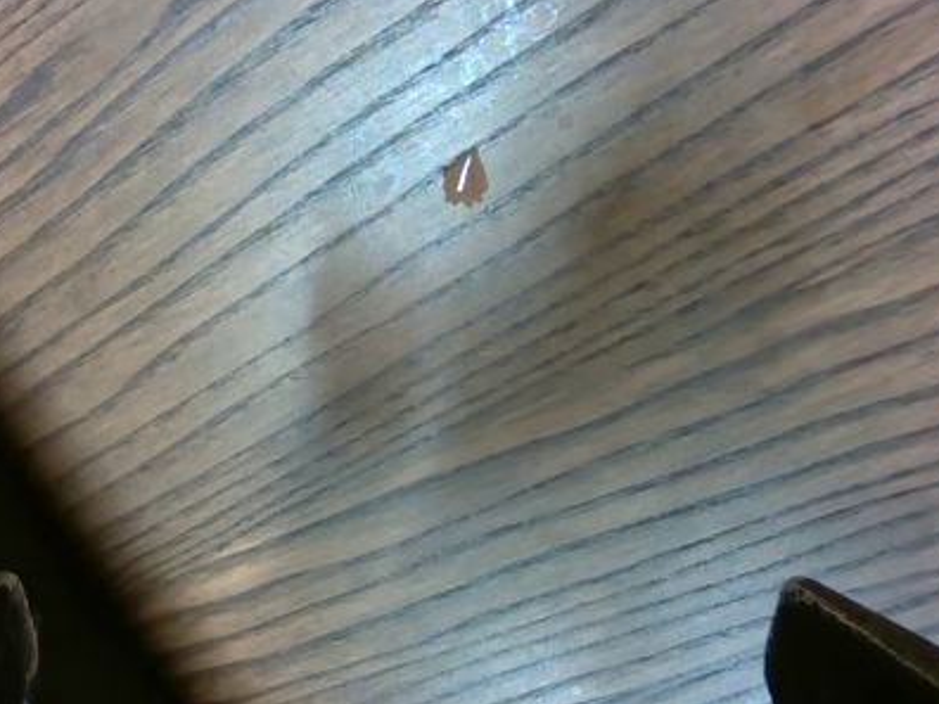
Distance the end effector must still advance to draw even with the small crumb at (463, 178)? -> Around 0.085 meters forward.
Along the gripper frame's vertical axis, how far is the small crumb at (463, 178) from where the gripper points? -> Jog 0.035 meters up.
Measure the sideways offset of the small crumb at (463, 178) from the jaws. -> Should be 0.013 meters to the right.
